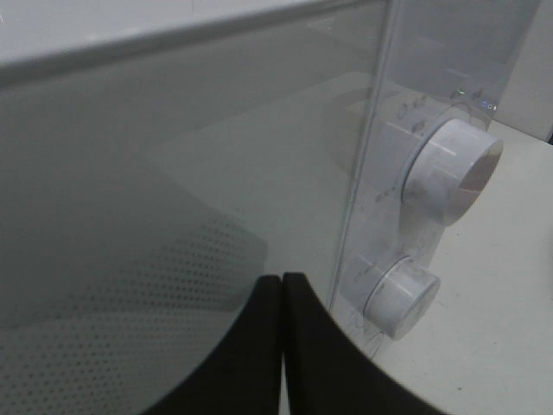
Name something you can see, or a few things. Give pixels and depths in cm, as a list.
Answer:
- door (172, 172): 8.6 cm

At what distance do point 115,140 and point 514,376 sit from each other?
0.323 metres

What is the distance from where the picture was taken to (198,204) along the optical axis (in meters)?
0.095

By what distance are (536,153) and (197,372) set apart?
1.851ft

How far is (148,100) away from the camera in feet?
0.246

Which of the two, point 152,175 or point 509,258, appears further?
point 509,258

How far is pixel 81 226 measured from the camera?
77 mm

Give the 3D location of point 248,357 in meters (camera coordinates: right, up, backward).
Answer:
(-0.005, -0.031, -0.078)

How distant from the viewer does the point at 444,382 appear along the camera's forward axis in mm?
289

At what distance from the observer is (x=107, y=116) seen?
0.071m

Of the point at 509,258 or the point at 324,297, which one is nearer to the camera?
the point at 324,297

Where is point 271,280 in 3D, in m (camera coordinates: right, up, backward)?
(-0.001, -0.024, -0.111)

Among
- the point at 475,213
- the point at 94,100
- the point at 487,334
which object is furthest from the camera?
the point at 475,213

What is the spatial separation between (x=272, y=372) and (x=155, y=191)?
0.040m

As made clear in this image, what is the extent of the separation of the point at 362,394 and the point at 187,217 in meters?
0.050

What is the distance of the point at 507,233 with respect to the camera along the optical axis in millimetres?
408

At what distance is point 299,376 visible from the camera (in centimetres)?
7.3

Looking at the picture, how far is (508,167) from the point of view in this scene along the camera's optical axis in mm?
497
